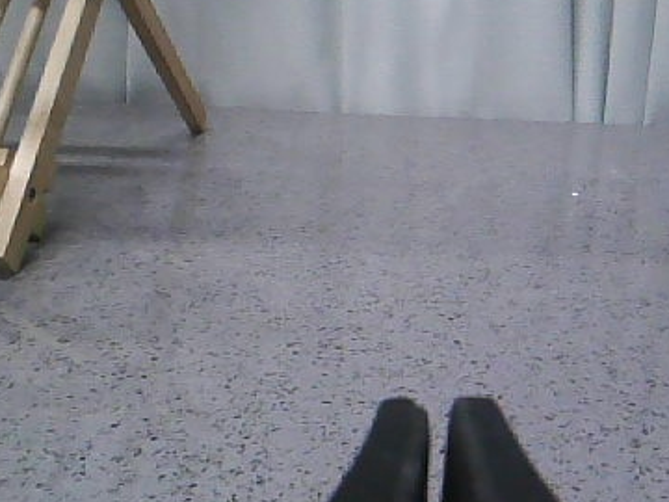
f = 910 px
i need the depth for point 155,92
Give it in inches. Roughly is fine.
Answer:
31 inches
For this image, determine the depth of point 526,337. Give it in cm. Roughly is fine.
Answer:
38 centimeters
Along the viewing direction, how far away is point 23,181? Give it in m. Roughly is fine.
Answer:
0.46 meters
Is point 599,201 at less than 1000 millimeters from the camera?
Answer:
yes
